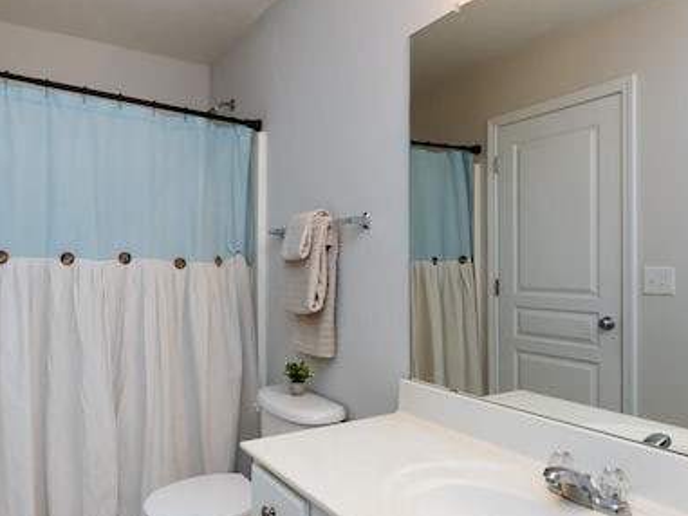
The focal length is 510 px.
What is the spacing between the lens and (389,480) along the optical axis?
1031 millimetres

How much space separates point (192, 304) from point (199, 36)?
4.52 feet

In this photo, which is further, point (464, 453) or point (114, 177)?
point (114, 177)

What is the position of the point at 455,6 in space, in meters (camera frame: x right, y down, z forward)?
(0.29, -0.67, 1.41)

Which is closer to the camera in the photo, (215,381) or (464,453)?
(464,453)

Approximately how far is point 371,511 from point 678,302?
2.25ft

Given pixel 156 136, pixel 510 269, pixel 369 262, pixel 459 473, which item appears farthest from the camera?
pixel 156 136

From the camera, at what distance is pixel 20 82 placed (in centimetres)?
184

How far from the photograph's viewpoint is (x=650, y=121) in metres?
1.04

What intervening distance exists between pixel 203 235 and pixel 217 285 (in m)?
0.23

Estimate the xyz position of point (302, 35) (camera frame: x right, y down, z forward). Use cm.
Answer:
(-18, -89, 204)

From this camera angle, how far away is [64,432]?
183cm

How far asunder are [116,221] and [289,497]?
1410 millimetres

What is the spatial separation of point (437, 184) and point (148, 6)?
1653 mm

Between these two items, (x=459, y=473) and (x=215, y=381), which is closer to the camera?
(x=459, y=473)

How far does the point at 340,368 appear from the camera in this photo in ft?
5.95

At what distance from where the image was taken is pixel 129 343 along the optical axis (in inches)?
78.3

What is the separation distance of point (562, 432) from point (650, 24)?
32.5 inches

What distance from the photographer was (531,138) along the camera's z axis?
1265 mm

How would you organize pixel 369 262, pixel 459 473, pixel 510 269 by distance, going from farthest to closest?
pixel 369 262
pixel 510 269
pixel 459 473

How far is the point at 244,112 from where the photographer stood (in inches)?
98.9

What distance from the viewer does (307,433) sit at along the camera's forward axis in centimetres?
129

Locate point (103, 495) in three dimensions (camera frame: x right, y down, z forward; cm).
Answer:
(-94, 92, 187)
